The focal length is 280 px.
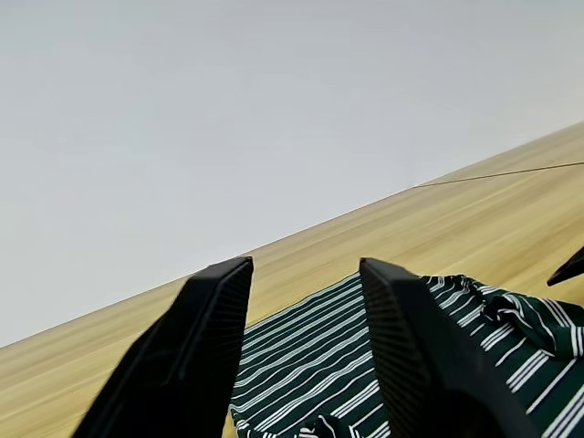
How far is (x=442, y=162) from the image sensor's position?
948mm

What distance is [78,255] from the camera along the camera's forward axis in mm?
630

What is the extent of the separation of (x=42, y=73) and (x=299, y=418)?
75.2 centimetres

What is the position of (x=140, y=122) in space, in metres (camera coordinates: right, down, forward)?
(-0.350, -0.253, 0.615)

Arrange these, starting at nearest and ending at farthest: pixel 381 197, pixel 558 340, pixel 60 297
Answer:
pixel 558 340 < pixel 60 297 < pixel 381 197

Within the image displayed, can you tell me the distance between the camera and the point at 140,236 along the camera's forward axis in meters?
0.663

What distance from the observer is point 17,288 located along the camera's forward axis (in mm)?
602

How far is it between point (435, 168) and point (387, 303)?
100.8 centimetres

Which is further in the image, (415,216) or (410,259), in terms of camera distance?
(415,216)

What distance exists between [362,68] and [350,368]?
2.510 feet

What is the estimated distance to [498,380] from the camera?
50 millimetres

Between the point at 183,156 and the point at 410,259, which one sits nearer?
the point at 410,259

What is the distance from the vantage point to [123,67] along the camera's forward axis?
0.580 m

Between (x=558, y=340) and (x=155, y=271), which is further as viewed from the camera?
(x=155, y=271)

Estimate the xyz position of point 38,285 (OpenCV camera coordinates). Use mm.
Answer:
(-580, 109, 616)

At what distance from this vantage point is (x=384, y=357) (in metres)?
0.076

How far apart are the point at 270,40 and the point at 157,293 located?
2.160ft

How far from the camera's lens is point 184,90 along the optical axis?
0.632 metres

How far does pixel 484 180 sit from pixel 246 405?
2.672 feet

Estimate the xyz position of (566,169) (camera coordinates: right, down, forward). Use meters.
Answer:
(0.600, -0.150, 0.611)

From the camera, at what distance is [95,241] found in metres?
0.633

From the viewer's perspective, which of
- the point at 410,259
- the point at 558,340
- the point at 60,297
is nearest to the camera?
the point at 558,340

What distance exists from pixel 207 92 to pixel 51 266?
52.8cm
